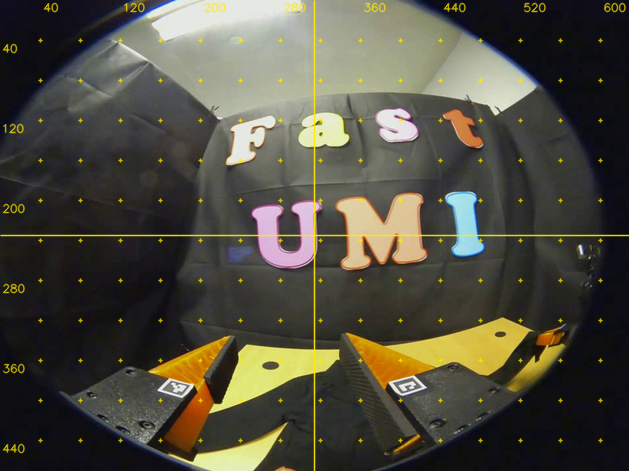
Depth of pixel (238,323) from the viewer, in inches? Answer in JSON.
{"estimate_in": 31.2}
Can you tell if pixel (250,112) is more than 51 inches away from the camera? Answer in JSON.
{"estimate": false}
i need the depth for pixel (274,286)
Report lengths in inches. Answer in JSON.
{"estimate_in": 31.2}
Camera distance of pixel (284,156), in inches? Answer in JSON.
{"estimate_in": 33.8}
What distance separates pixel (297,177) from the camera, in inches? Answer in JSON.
{"estimate_in": 32.6}
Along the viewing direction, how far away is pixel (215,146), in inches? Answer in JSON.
{"estimate_in": 37.1}
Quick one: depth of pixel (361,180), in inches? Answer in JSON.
{"estimate_in": 30.2}
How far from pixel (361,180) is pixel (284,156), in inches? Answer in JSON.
{"estimate_in": 14.2}
